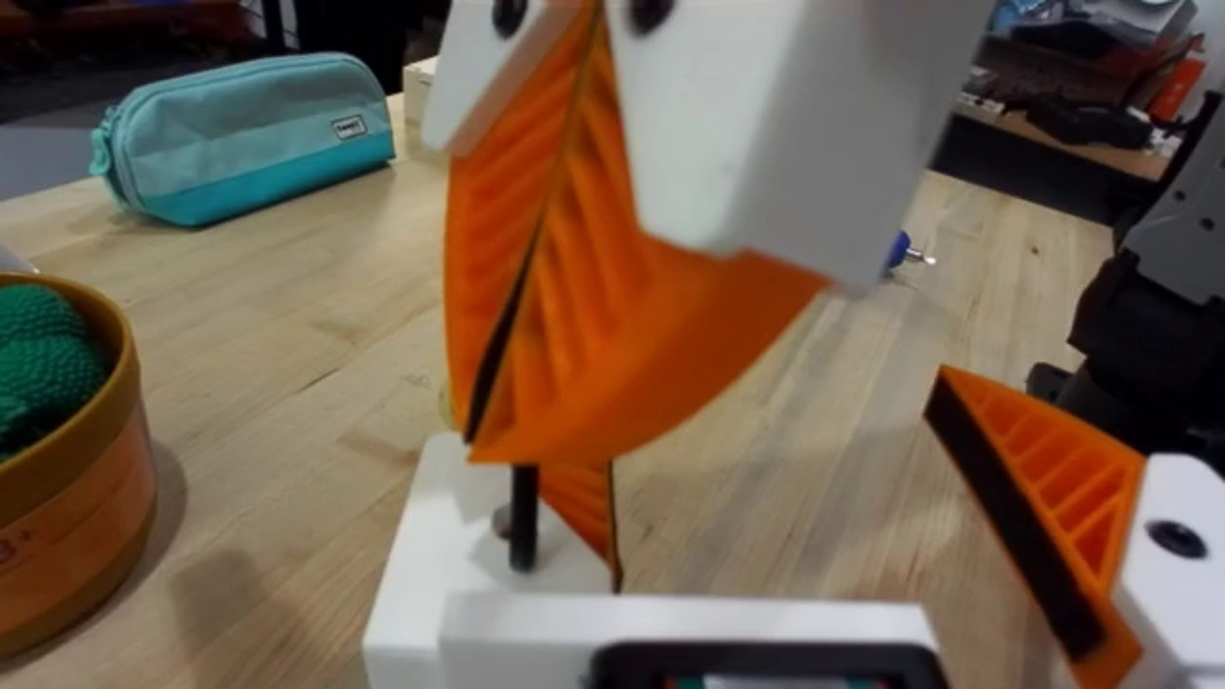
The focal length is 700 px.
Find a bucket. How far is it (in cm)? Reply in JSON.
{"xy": [77, 500], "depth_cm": 24.3}
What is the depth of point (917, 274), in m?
0.614
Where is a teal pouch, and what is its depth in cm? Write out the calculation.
Position in the image: (242, 125)
Edges: (93, 173), (386, 107)
Apparent span = √((386 − 93)² + (173 − 107)²) = 300 px
True span ≈ 22.1 cm
Depth = focal length × true span / apparent span = 700 × 22.1 / 300 = 51.6 cm
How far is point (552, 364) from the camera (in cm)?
11.8
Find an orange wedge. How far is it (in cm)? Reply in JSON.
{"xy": [573, 502], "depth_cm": 12.4}
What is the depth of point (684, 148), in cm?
8.6
